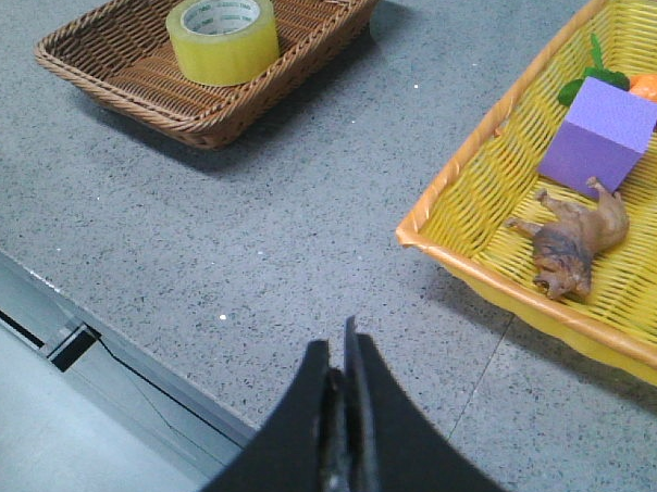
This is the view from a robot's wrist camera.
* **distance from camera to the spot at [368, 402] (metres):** 0.086
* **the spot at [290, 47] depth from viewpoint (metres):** 0.594
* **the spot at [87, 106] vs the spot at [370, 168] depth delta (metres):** 0.088
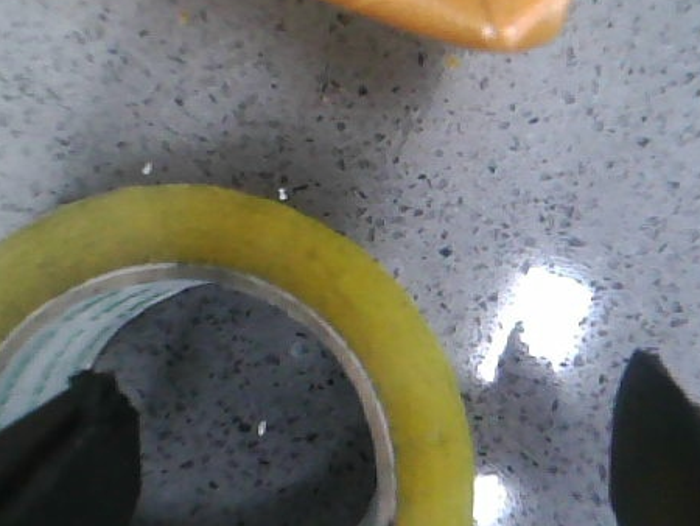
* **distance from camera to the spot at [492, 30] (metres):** 0.115
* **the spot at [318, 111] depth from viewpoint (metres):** 0.192
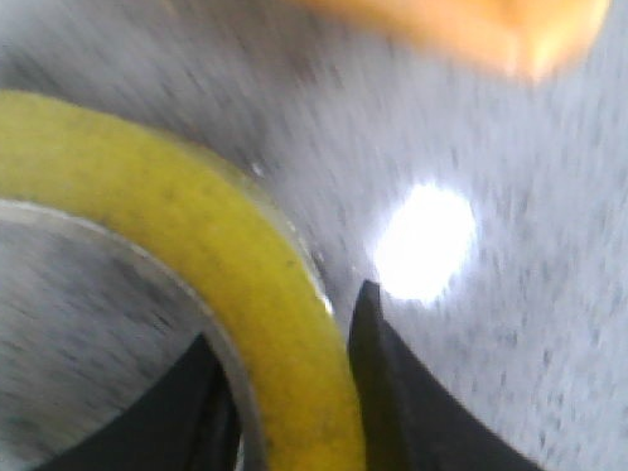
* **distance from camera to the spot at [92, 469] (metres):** 0.066
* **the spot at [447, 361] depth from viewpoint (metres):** 0.177
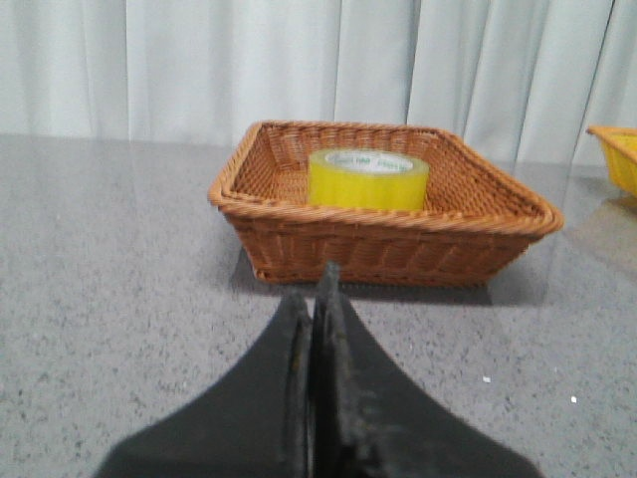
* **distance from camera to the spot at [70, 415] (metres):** 0.225
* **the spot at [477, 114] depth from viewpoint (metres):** 0.782
